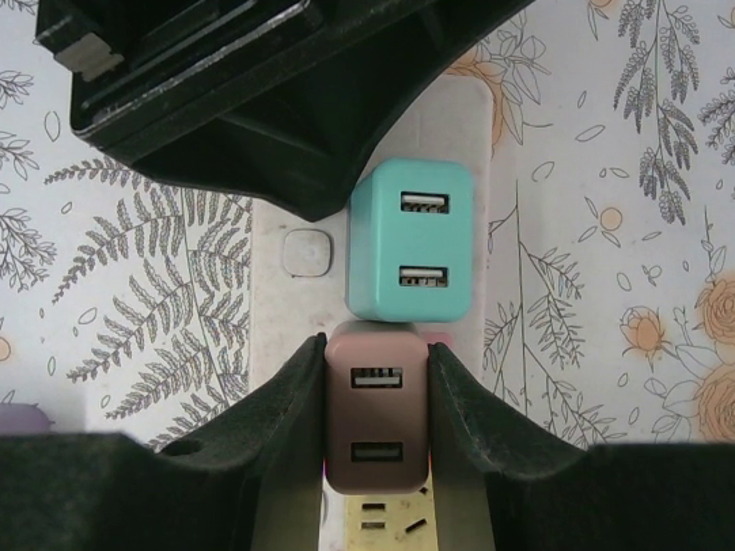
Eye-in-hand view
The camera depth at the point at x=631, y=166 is 21cm.
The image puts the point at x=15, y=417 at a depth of 19cm.
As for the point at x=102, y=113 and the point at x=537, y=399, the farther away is the point at x=537, y=399.
